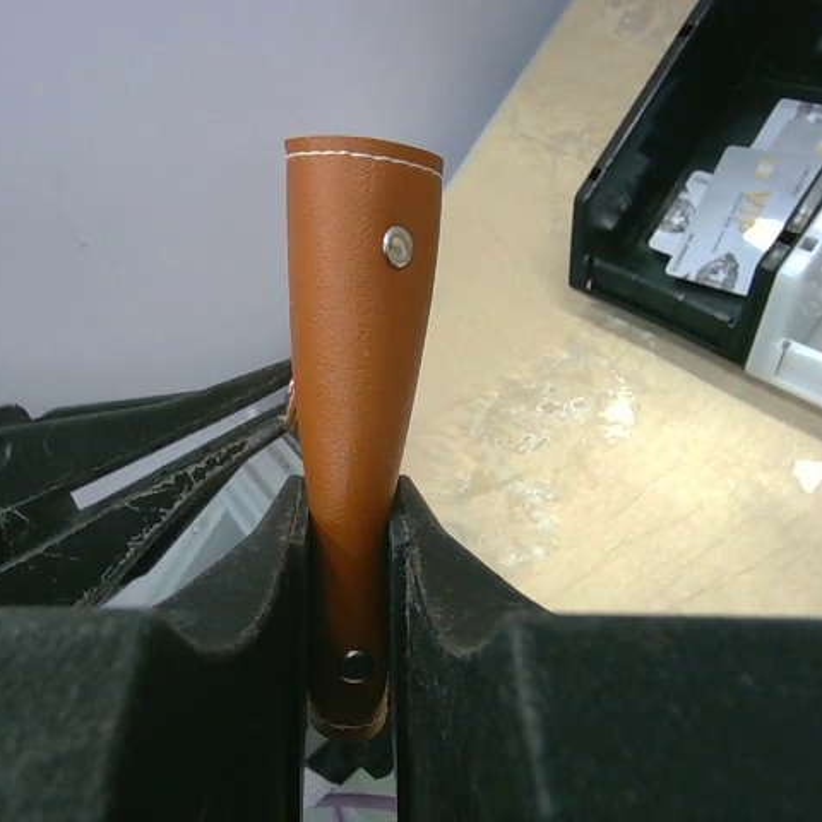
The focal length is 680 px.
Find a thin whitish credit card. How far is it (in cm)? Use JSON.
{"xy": [665, 240], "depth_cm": 42.0}
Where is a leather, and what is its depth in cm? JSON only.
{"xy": [353, 187], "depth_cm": 10.2}
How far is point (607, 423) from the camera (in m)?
0.435
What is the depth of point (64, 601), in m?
0.129
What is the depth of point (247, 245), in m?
0.525
